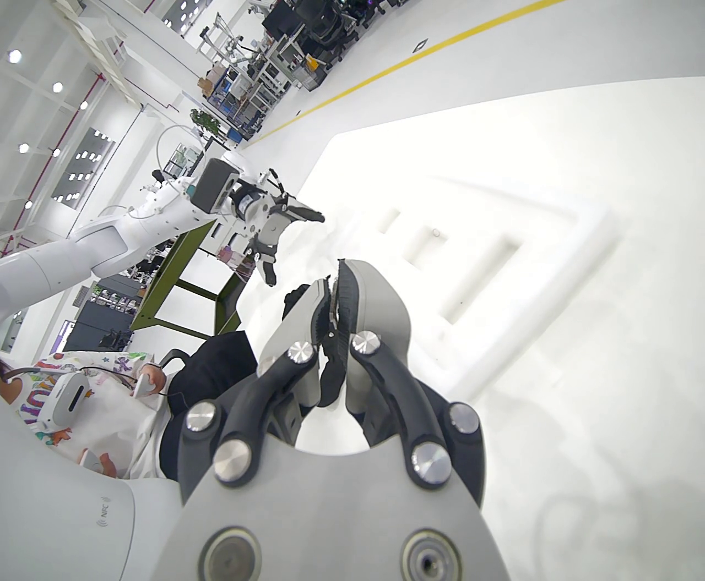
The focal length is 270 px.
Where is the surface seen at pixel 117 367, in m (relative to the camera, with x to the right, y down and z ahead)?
(-0.701, 0.266, 0.817)

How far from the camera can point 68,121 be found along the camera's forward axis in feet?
16.070

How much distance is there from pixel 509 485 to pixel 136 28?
714.7cm

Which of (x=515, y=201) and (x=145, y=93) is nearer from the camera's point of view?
(x=515, y=201)

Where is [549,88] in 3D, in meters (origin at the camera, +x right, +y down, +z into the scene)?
(0.899, -0.830, 1.024)

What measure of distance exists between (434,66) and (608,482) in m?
2.422

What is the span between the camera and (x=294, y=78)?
4258 millimetres

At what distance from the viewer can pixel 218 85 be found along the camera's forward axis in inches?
193.72

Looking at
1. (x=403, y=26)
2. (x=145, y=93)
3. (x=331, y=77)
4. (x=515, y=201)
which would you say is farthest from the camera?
(x=145, y=93)

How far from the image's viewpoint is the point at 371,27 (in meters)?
3.505

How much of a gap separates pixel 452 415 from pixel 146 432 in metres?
0.962

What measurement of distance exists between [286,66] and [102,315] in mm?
4939

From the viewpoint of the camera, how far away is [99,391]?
2.413ft

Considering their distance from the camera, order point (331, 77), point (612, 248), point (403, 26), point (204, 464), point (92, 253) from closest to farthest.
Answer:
point (204, 464) → point (612, 248) → point (92, 253) → point (403, 26) → point (331, 77)

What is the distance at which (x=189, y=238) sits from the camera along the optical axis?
0.974 metres

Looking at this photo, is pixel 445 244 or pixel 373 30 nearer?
pixel 445 244

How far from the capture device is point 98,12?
11.943 ft

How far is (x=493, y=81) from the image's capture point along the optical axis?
1301 millimetres

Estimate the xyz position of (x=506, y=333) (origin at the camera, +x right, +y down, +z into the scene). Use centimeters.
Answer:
(14.1, 4.2, 21.6)

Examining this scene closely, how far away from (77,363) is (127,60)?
733.0 centimetres

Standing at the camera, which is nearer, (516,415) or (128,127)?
(516,415)

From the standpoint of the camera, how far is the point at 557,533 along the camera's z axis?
0.167 metres

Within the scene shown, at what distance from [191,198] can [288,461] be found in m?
0.361
